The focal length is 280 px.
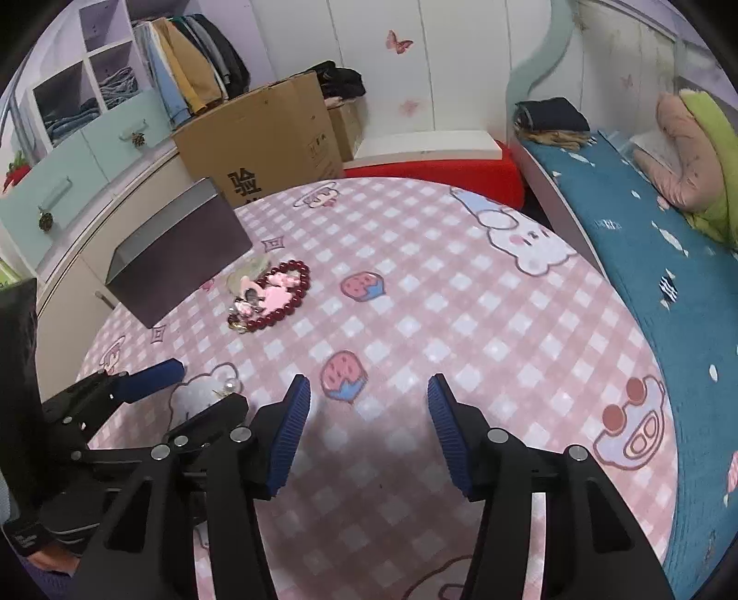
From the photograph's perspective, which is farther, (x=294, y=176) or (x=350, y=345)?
(x=294, y=176)

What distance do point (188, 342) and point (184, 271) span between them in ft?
0.23

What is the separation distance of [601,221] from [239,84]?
1.54 meters

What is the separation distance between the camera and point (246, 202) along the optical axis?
34.53 inches

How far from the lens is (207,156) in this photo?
28.49 inches

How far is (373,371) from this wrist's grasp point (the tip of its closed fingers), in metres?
0.03

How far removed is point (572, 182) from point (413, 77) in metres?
0.88

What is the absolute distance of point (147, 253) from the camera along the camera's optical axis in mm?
190

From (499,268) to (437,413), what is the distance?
122mm

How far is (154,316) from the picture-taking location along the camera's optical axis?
0.22 meters

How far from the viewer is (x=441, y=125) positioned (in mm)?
1195

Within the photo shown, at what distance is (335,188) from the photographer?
0.982 ft

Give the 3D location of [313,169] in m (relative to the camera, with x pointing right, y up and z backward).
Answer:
(-0.177, 0.434, -0.798)

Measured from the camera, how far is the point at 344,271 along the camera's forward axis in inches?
8.33

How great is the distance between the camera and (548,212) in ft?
2.78

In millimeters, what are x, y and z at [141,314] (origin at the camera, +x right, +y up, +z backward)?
(-223, -5, -212)

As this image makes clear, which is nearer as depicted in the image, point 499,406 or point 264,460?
point 264,460

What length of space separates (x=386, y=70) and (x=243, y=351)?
1.42 metres

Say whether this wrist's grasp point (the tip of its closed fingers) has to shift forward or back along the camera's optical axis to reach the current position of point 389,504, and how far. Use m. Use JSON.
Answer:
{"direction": "back", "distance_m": 0.018}

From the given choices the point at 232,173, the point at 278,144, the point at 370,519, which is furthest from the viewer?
the point at 232,173

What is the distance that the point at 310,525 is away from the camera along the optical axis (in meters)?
0.11

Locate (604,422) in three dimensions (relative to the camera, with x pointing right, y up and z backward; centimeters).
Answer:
(12.5, -6.0, -10.5)

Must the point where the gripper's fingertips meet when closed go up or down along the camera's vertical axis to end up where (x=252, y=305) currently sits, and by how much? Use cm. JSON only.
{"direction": "up", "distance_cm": 4.0}

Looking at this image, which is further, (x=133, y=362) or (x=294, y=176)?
(x=294, y=176)

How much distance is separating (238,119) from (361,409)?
2.778ft

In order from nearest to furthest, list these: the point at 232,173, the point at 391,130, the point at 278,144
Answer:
1. the point at 278,144
2. the point at 232,173
3. the point at 391,130

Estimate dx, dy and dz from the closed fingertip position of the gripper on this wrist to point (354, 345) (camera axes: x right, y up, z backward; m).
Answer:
(-0.011, 0.015, -0.041)
